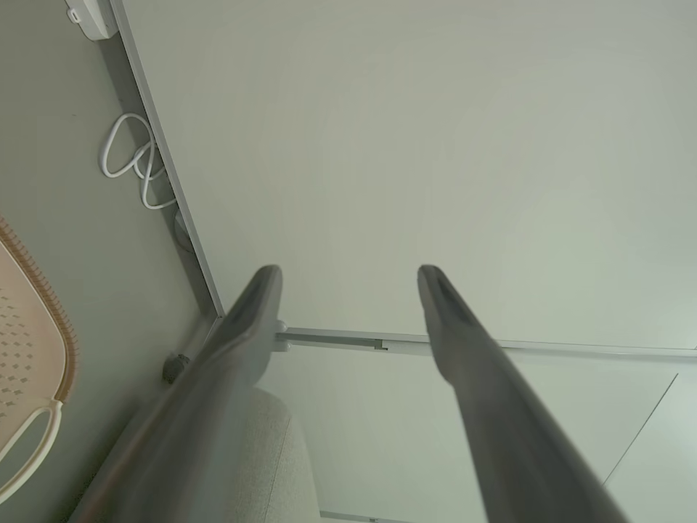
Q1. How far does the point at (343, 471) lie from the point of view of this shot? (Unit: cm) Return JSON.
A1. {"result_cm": 138}

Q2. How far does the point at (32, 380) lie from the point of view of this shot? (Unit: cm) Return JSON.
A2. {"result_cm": 40}

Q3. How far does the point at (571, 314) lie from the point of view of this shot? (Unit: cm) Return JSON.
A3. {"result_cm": 79}

